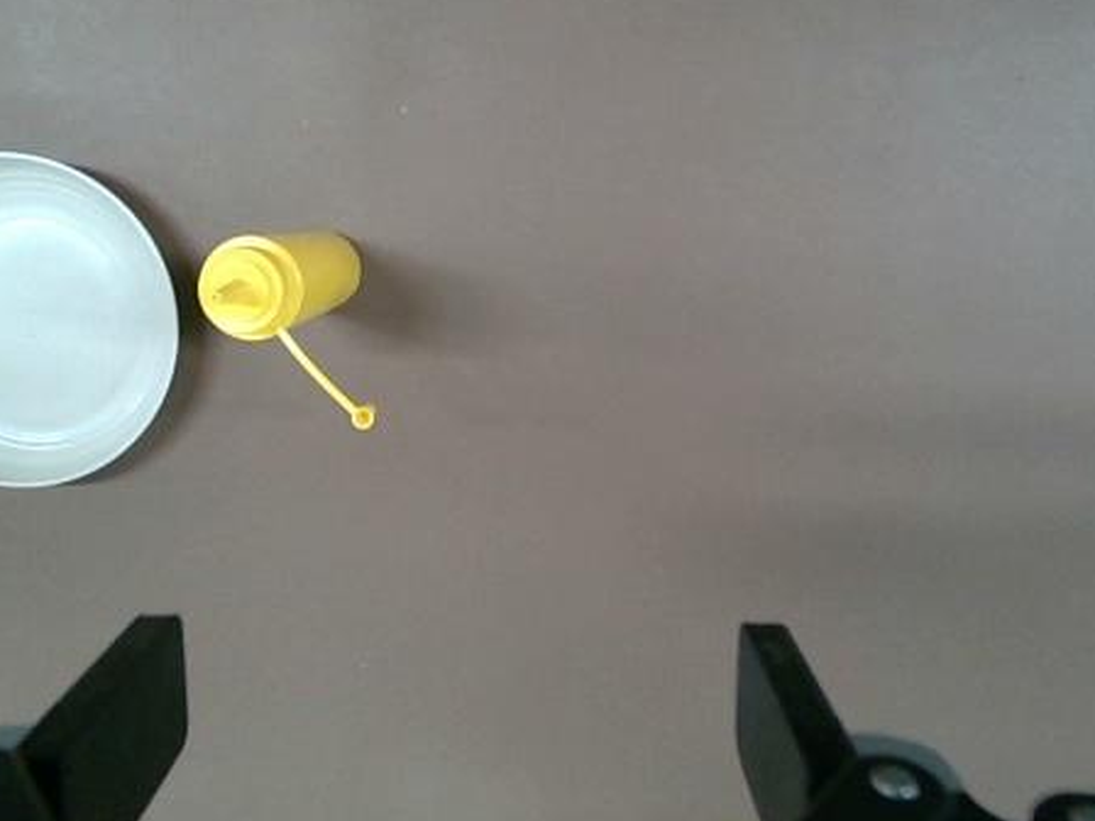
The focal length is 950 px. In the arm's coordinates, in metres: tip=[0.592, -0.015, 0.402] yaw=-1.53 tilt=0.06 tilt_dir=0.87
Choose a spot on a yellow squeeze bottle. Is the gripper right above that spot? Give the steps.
Yellow squeeze bottle: pixel (262, 284)
Spot straight below the gripper: (534, 346)
Offset right in the picture ≈ -0.115 m
Offset up in the picture ≈ 0.049 m
Picture right, in the arm's axes = (cos(yaw), sin(yaw)) = (cos(-1.53), sin(-1.53)) = (0.041, -0.999)
Picture up, in the arm's axes = (-sin(yaw), cos(yaw)) = (0.999, 0.041)
Move = offset right × picture right + offset up × picture up = -0.115 × (0.041, -0.999) + 0.049 × (0.999, 0.041) = (0.044, 0.117) m
Target = tip + move = (0.592, -0.015) + (0.044, 0.117) = (0.636, 0.102) m
Length of the move = √(0.044² + 0.117²) = 0.125 m
Lined up (within 0.02 m)? 0.125 ≥ 0.02, so no
